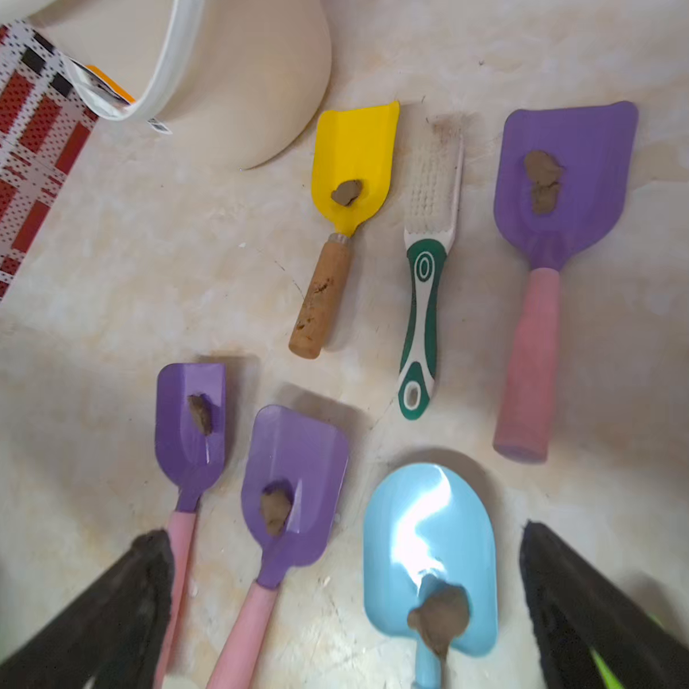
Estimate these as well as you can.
measured depth of the green-handled white brush at (439, 142): 11 inches
the purple plastic trowel at (585, 137) depth: 9 inches
tool-frame planar TCP move to the purple plastic trowel at (585, 137): right 6 inches, then up 3 inches
left or right from the gripper to the green-handled white brush at (439, 142): right
required vertical fingertip shift to the green-handled white brush at (439, 142), wrist frame: up 3 inches
